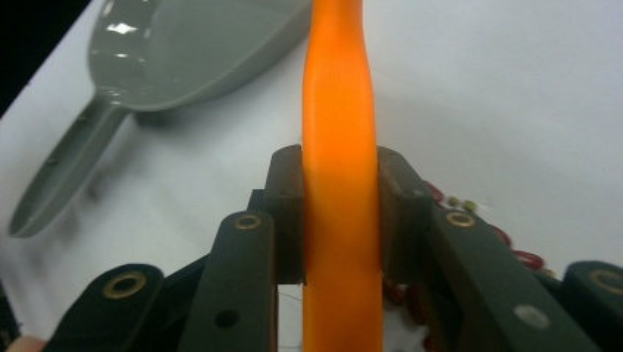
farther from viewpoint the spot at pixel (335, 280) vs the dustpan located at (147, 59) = dustpan located at (147, 59)
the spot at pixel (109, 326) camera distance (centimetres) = 4.9
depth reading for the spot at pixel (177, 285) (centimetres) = 6.4
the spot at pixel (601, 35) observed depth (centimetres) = 13.7
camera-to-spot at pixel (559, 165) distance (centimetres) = 12.9
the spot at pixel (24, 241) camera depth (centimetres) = 25.0
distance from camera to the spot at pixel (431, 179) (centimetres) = 14.7
